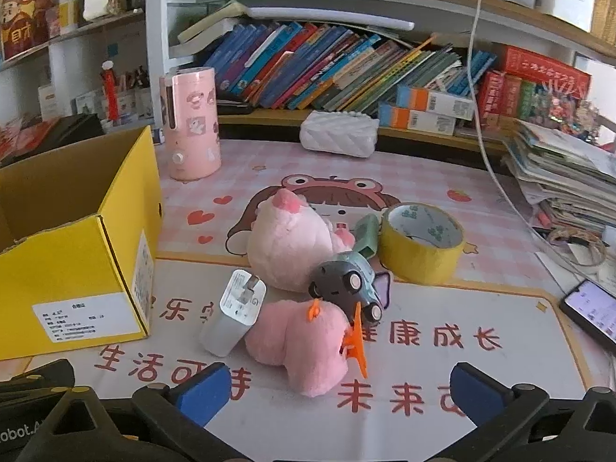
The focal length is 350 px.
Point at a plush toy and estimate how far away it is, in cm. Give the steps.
Position in the image: (311, 338)
Edge pixels: (300, 302), (309, 396)
Apparent size = sqrt((309 - 300)**2 + (396 - 302)**2) = 94 px
True size ~ 6.1 cm
Distance = focal length * true size / apparent size = 350 * 6.1 / 94 = 22.7 cm
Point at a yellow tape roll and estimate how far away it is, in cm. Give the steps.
Position in the image: (409, 252)
Edge pixels: (380, 234), (461, 253)
Apparent size = sqrt((461 - 380)**2 + (253 - 234)**2) = 83 px
True size ~ 8.0 cm
Distance = focal length * true size / apparent size = 350 * 8.0 / 83 = 33.7 cm
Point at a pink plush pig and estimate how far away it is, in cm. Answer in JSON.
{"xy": [290, 241], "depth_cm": 25.9}
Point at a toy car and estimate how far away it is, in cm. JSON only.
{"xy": [342, 281], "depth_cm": 24.5}
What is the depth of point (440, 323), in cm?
29.1
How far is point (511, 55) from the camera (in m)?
0.526
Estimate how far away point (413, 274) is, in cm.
32.4
